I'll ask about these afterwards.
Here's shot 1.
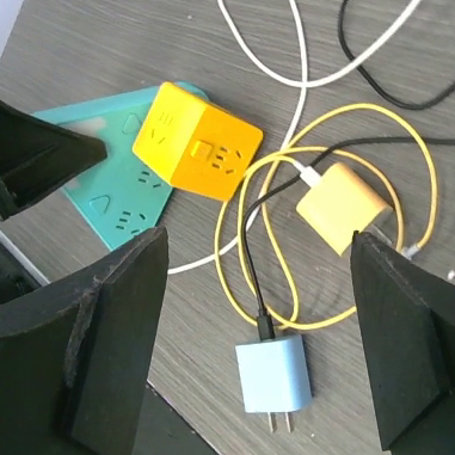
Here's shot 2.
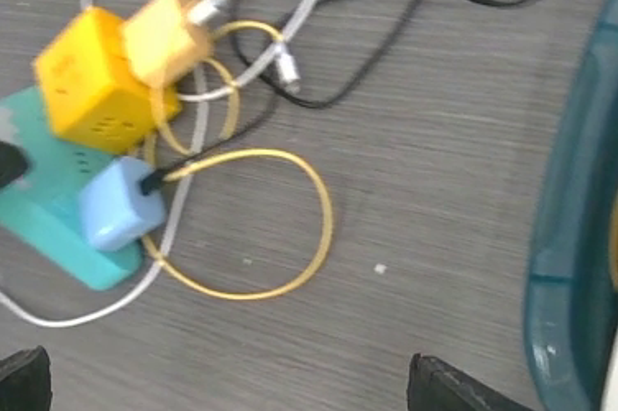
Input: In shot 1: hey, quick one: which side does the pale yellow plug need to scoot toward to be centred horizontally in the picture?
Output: left
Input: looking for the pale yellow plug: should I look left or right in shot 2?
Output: left
